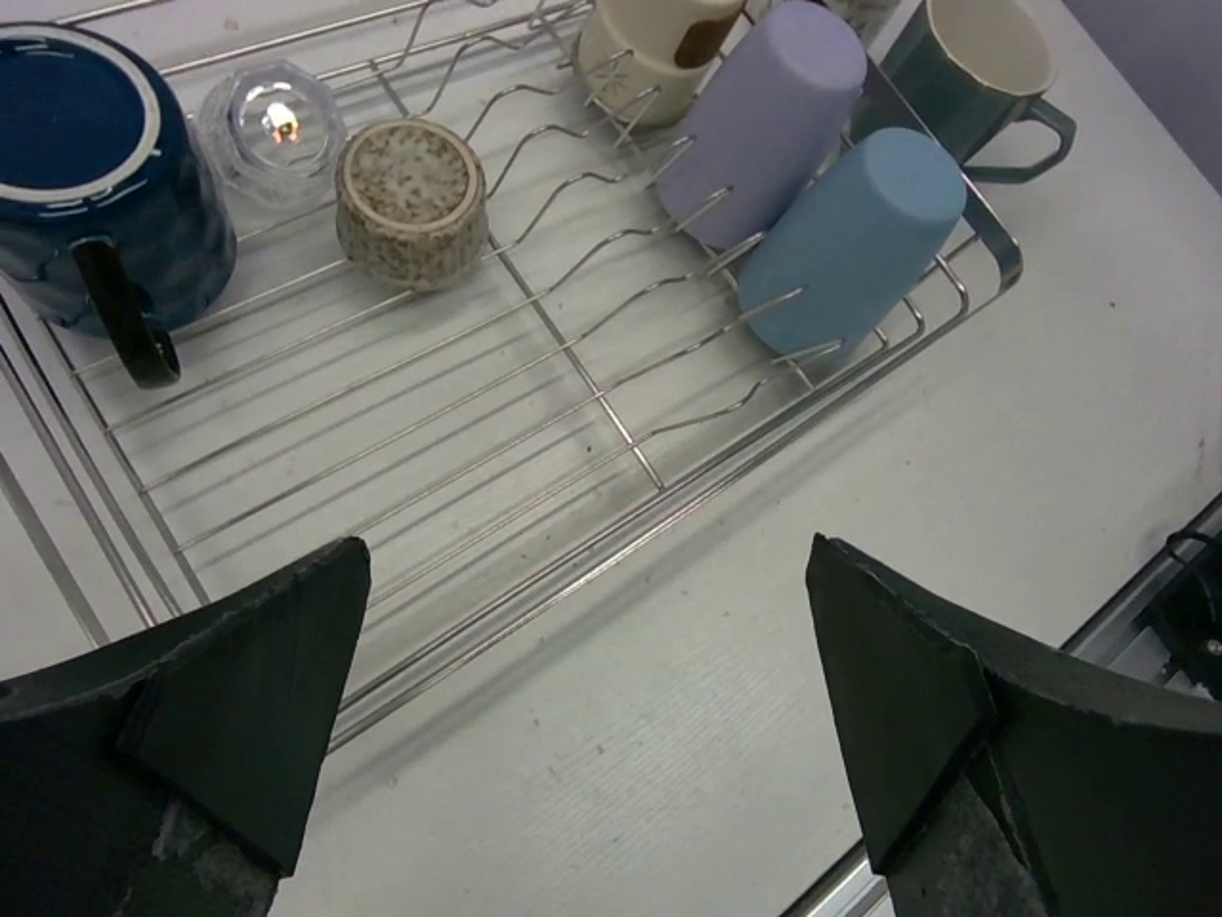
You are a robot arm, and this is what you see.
To fit around the speckled beige cup at (409,180), the fingers should spread 63 mm.
Looking at the dark blue cup at (117,230) and the teal cup at (969,62), the one further back is the teal cup.
As the crow flies, the teal cup at (969,62) to the speckled beige cup at (409,180) is 327 mm.
